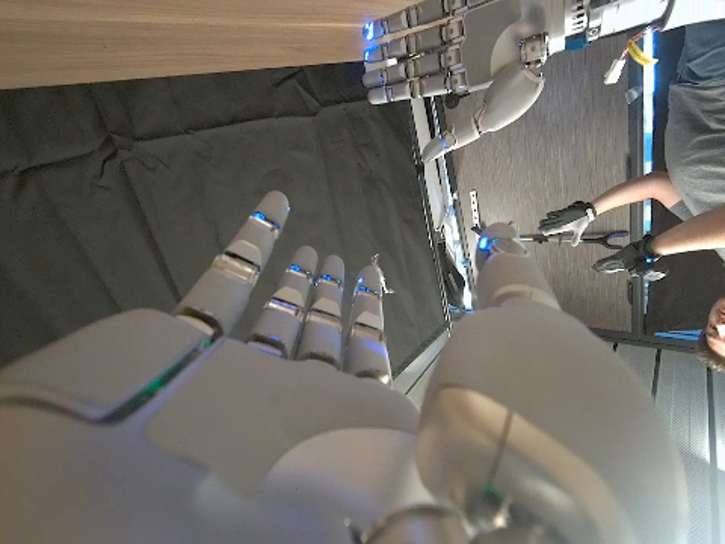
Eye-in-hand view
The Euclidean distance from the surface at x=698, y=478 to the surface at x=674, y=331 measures 94.0 centimetres.
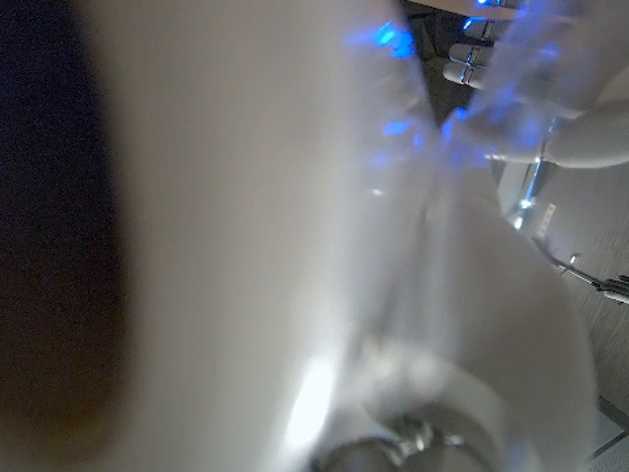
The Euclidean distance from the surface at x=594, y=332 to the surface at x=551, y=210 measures 75.9 centimetres.
